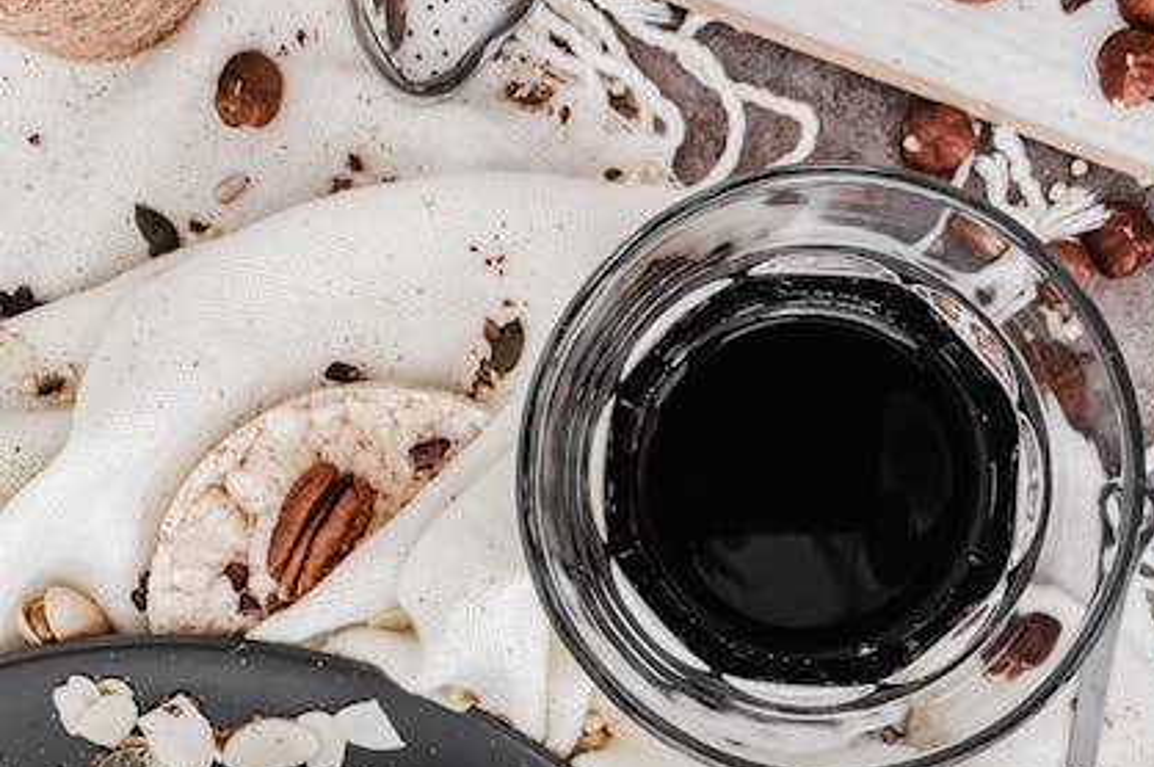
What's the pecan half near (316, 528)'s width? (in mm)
The width across the pecan half near (316, 528) works out to 14 mm.
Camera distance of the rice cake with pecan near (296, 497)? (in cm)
From the lens, the rice cake with pecan near (296, 497) is about 51.7 cm away.
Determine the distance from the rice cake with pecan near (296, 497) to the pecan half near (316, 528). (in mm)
The real-world distance between the rice cake with pecan near (296, 497) and the pecan half near (316, 528) is approximately 7 mm.
